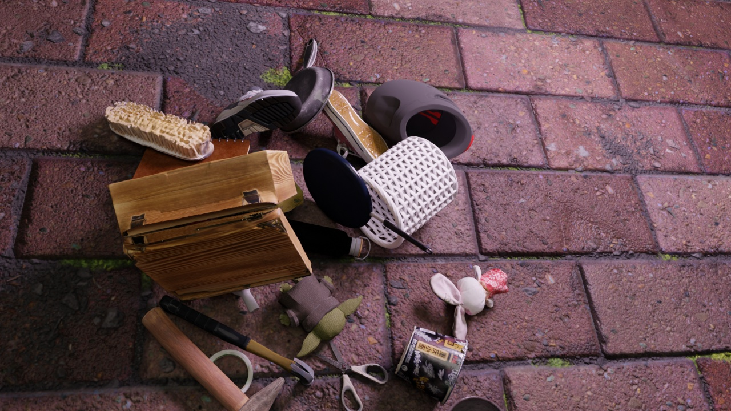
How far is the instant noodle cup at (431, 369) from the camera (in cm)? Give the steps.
Edges: (467, 341), (440, 403)
Physical span ~ 13.6 cm
Span in the image = sqrt((467 - 440)**2 + (403 - 341)**2) = 68 px
Focal length ~ 520 px
Distance = focal length * physical span / span in the image = 520 * 13.6 / 68 = 104.0 cm
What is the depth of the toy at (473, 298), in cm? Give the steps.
Edges: (431, 287), (508, 287)
Physical span ~ 17.1 cm
Span in the image = 508 - 431 = 77 px
Distance = focal length * physical span / span in the image = 520 * 17.1 / 77 = 115.5 cm
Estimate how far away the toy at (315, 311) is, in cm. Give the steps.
Edges: (278, 300), (362, 300)
Physical span ~ 17.2 cm
Span in the image = 362 - 278 = 84 px
Distance = focal length * physical span / span in the image = 520 * 17.2 / 84 = 106.5 cm
